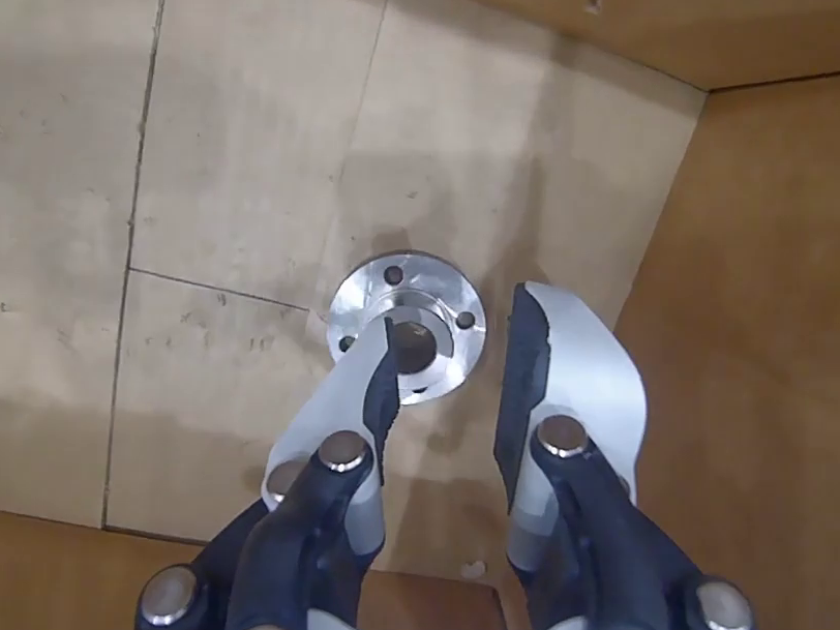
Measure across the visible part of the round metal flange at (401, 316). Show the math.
Physical size ~ 5.5 cm
Edges: (342, 282), (477, 362)
Size in pixels = sqrt((477 - 342)**2 + (362 - 282)**2) = 157 px
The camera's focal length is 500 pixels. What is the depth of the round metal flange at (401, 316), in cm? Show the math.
Distance from the camera = focal length * physical size / size in pixels = 500 * 5.5 / 157 = 17.5 cm
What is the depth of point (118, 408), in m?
0.179
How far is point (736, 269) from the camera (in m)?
0.139
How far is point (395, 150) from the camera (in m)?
0.162
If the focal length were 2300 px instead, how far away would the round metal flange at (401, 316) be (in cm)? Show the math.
Distance from the camera = focal length * physical size / size in pixels = 2300 * 5.5 / 157 = 80.6 cm
